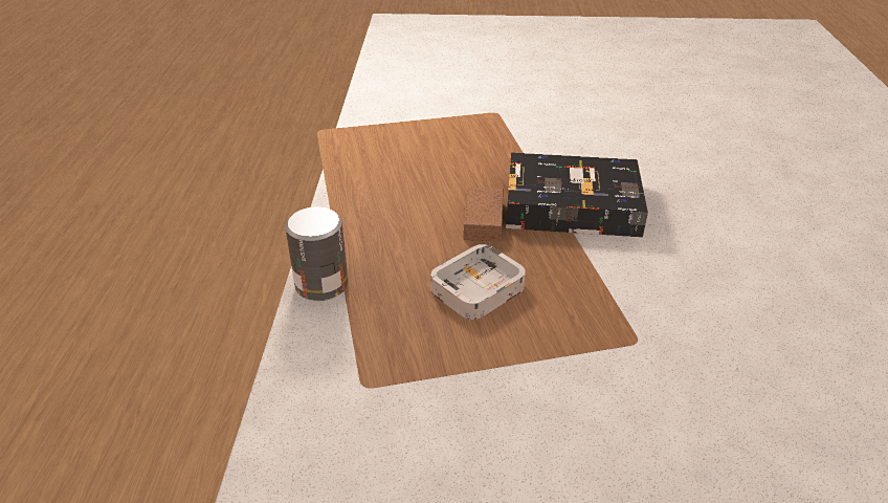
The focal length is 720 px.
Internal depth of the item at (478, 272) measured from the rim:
2 centimetres
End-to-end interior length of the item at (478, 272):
10 centimetres
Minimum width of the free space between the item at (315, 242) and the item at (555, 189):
26 centimetres
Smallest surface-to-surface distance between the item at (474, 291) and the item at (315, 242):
12 centimetres
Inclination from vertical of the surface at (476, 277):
90°
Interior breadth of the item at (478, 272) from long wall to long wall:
8 centimetres
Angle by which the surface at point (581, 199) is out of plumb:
90°
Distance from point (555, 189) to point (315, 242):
40 centimetres
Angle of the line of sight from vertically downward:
53°
